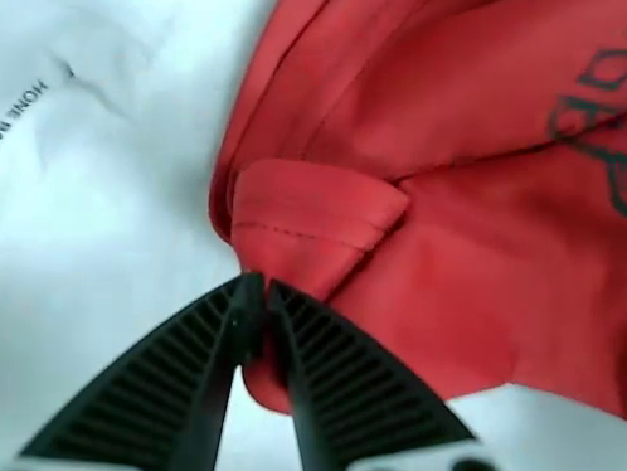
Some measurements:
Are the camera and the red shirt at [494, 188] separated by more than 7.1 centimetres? Yes.
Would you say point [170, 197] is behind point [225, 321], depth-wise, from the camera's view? Yes.
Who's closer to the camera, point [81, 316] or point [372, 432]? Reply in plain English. When point [81, 316] and point [372, 432] are compared by distance to the camera, the closer is point [372, 432].
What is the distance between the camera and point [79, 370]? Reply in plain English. From the lens, point [79, 370] is about 19.6 centimetres away.
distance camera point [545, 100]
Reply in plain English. The image puts point [545, 100] at a depth of 14.0 centimetres.
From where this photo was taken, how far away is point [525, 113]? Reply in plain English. Seen from the camera, point [525, 113] lies at a depth of 14.2 centimetres.
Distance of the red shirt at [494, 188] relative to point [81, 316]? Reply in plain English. From point [81, 316] to the red shirt at [494, 188] it is 13.5 centimetres.
